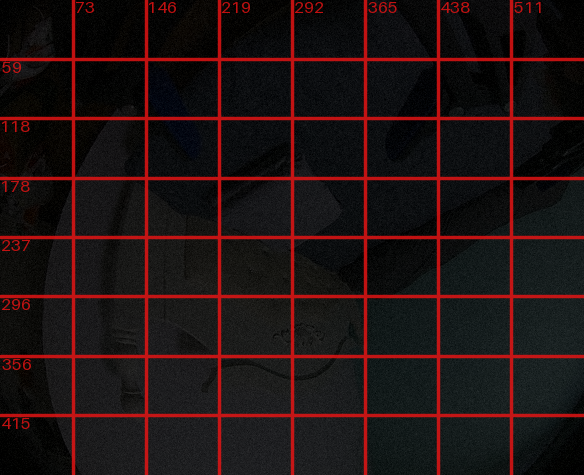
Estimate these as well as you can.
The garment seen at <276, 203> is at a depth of 510 millimeters.
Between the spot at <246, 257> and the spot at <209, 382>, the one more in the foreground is the spot at <209, 382>.
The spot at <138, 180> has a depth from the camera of 466 millimeters.
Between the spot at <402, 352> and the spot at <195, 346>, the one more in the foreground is the spot at <195, 346>.
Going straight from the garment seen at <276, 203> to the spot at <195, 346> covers 440 millimeters.
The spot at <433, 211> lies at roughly 990 millimeters from the camera.
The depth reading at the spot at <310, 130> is 477 millimeters.
